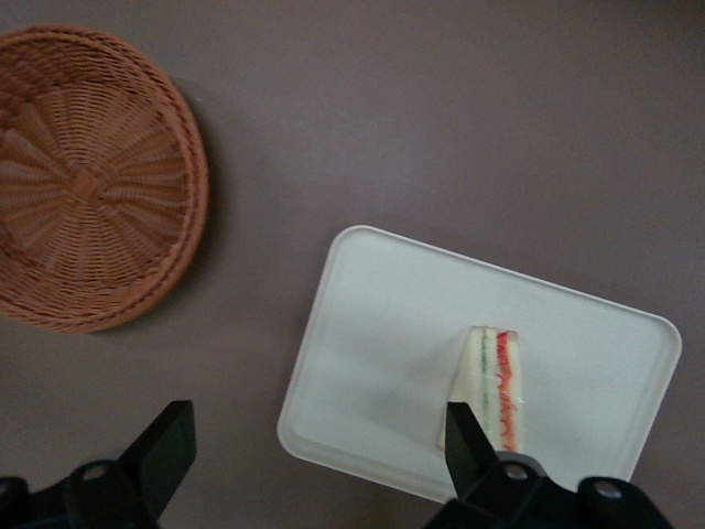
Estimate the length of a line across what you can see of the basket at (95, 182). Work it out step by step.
Actual size ≈ 27.8 cm
Edges: (104, 34), (104, 328)
Size in the image = 328 - 34 = 294 px
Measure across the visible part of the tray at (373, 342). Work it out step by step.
Actual size ≈ 38.4 cm
Edges: (304, 333), (646, 439)
Size in the image = sqrt((646 - 304)^2 + (439 - 333)^2) = 358 px
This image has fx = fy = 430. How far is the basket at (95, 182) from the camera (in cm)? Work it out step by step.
Depth = focal length * actual size / size in the image = 430 * 27.8 / 294 = 40.7 cm
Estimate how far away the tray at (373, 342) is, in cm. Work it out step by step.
Depth = focal length * actual size / size in the image = 430 * 38.4 / 358 = 46.1 cm
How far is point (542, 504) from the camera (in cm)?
9.7
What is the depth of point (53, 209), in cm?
45.5
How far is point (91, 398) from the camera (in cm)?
48.6
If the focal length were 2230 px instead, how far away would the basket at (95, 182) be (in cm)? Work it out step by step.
Depth = focal length * actual size / size in the image = 2230 * 27.8 / 294 = 210.9 cm
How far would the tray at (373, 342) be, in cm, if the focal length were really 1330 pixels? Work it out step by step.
Depth = focal length * actual size / size in the image = 1330 * 38.4 / 358 = 142.7 cm
